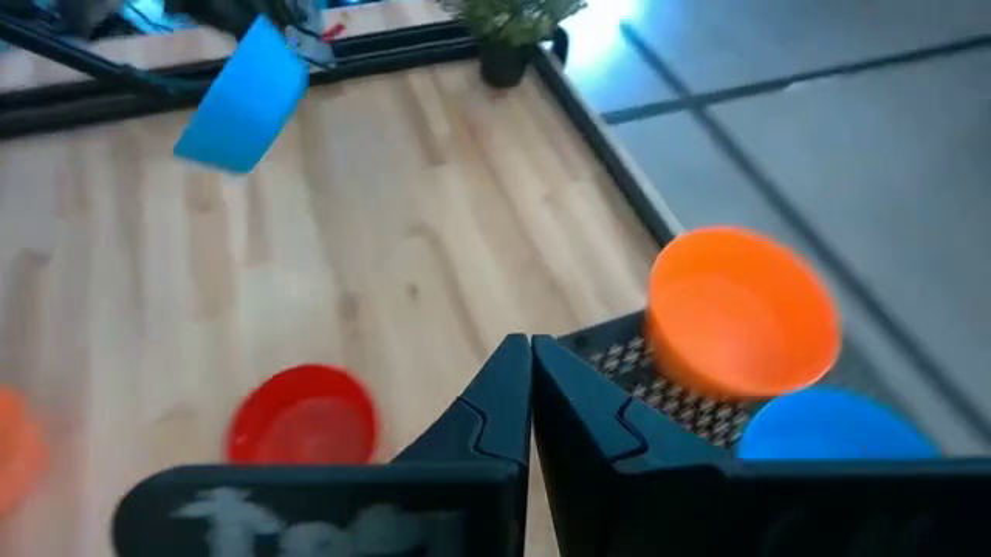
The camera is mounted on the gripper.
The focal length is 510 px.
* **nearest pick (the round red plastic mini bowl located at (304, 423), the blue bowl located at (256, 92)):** The blue bowl.
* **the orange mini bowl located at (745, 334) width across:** 11.8 centimetres.
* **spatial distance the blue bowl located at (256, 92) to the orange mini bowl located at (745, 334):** 36.8 centimetres.
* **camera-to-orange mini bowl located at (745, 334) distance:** 35.0 centimetres.
